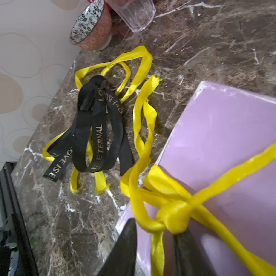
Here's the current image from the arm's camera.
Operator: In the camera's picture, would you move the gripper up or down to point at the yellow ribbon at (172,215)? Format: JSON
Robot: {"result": "up"}
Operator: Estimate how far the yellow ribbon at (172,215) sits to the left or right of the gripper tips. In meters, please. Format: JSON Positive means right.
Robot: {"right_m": 0.009}
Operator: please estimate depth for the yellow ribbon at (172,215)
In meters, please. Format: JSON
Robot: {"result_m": 0.078}
